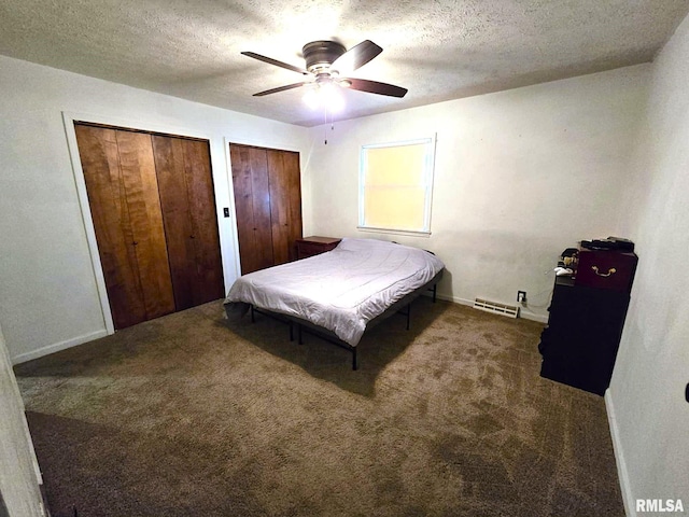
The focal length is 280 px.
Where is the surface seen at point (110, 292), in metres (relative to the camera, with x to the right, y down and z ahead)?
(-2.35, 0.34, 2.82)

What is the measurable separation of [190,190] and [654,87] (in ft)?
14.2

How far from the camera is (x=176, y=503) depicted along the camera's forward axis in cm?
131

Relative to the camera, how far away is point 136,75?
97.1 inches

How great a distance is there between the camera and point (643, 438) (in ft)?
4.08

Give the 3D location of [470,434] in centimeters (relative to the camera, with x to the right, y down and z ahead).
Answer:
(74, 104, 165)

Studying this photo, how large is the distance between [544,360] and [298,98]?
3.30 meters

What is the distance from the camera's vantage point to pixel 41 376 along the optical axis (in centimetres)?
218

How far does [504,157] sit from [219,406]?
3.46 m

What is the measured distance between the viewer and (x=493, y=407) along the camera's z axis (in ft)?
6.07

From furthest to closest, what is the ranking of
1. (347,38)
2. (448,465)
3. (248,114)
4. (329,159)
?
(329,159) → (248,114) → (347,38) → (448,465)

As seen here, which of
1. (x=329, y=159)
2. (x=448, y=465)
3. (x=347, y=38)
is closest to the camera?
(x=448, y=465)

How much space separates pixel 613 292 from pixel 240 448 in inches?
99.8

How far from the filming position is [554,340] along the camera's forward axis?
2.05 metres

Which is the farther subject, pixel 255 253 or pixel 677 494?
pixel 255 253

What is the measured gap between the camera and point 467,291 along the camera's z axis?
3.47 m

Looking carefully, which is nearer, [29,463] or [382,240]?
[29,463]

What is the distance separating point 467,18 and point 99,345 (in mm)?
3877

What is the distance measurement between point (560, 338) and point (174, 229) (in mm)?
3816

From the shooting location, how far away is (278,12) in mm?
1603

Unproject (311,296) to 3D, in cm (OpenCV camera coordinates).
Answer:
(-27, 32, 233)

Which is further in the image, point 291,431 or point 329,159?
point 329,159

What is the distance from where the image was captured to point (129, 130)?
278cm
